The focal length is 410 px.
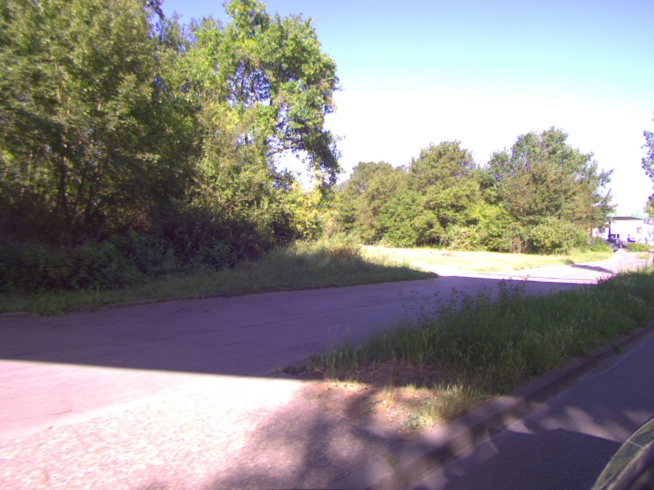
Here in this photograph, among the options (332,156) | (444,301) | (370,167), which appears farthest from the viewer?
(370,167)

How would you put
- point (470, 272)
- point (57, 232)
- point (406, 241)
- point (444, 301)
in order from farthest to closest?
point (406, 241), point (470, 272), point (57, 232), point (444, 301)

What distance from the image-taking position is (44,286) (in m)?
7.43

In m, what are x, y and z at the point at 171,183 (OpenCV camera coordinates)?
(-4.99, -1.89, 12.83)

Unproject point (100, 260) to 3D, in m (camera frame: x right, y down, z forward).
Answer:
(-4.56, 0.30, 8.01)

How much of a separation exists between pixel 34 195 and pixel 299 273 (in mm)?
6795

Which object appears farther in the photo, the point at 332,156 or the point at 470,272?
the point at 332,156

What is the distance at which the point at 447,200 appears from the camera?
126 ft

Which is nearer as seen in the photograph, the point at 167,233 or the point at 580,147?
the point at 167,233

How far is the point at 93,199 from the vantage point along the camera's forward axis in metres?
10.7

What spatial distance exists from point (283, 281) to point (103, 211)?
17.9 feet

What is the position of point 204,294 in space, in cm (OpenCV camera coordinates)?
(-245, 94, 800)

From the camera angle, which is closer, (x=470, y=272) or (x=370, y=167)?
(x=470, y=272)

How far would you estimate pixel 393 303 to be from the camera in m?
8.69

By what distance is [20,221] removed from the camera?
9838 millimetres

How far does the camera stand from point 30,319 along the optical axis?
585 cm

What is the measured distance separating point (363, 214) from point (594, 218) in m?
24.0

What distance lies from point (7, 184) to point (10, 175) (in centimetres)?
73

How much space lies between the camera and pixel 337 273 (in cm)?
1156

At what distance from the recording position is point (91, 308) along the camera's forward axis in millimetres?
6587

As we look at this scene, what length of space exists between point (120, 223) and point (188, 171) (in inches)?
110

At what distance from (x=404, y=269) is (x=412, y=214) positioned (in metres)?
31.0

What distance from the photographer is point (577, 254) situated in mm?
29901
